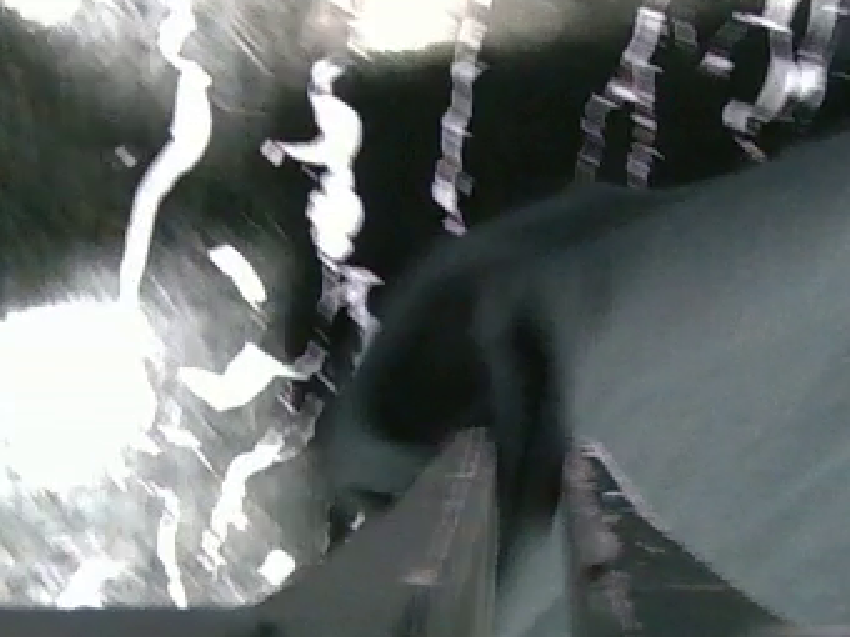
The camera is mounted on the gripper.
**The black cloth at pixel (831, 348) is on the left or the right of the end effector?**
The black cloth at pixel (831, 348)? right.

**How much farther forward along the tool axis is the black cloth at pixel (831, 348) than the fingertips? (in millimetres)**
61 mm ahead.

